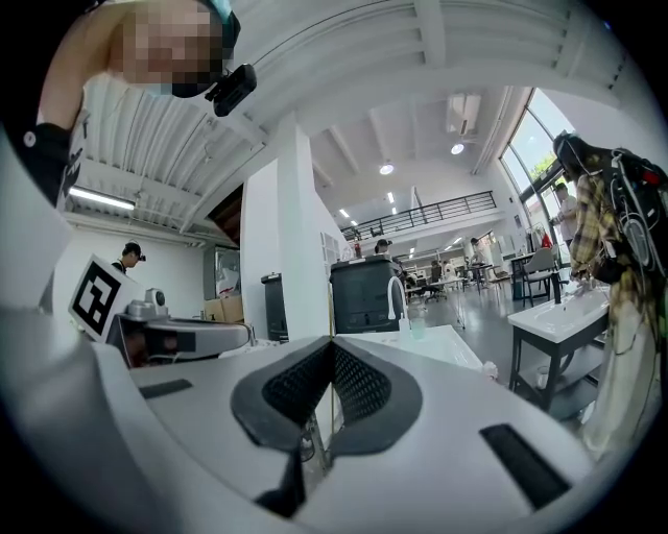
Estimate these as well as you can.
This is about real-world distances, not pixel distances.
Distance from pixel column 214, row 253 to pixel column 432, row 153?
714.0 cm

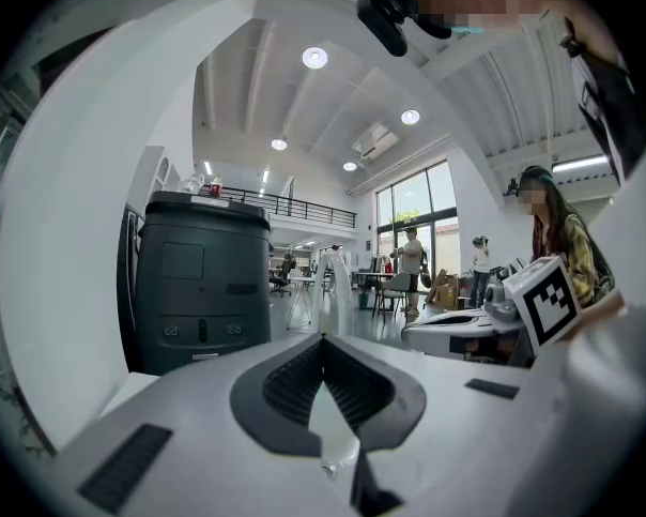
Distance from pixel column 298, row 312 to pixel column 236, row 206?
250.8 cm

